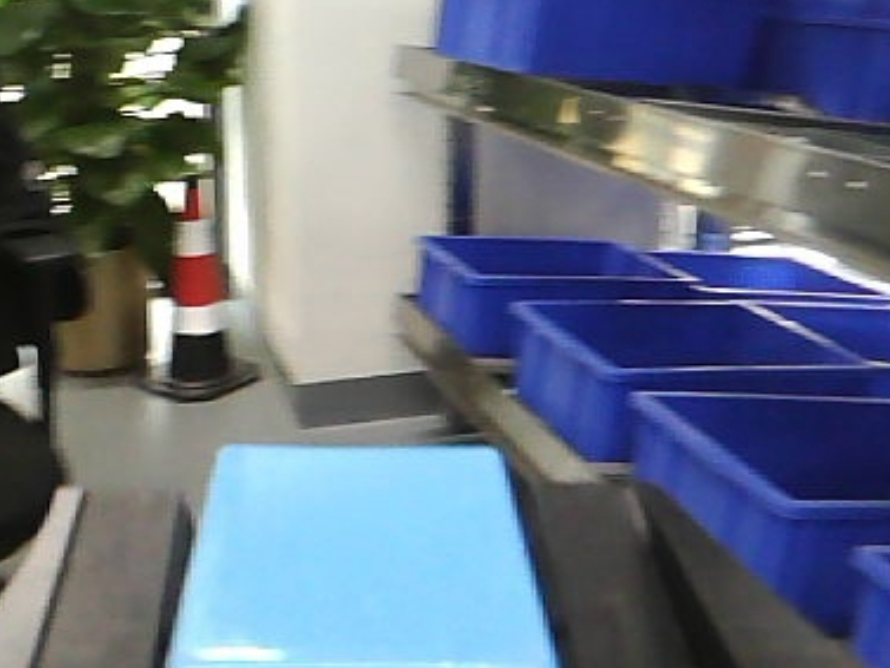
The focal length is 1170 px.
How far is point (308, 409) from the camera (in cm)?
252.4
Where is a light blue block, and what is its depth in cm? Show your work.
Location: (364, 659)
Endpoints: (171, 652), (553, 652)
Apparent span = 553 - 171 = 382 px
True span ≈ 2.7 cm
Distance = focal length · true span / apparent span = 1170 · 2.7 / 382 = 8.3 cm
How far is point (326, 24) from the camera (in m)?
2.342
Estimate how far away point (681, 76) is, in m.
1.872
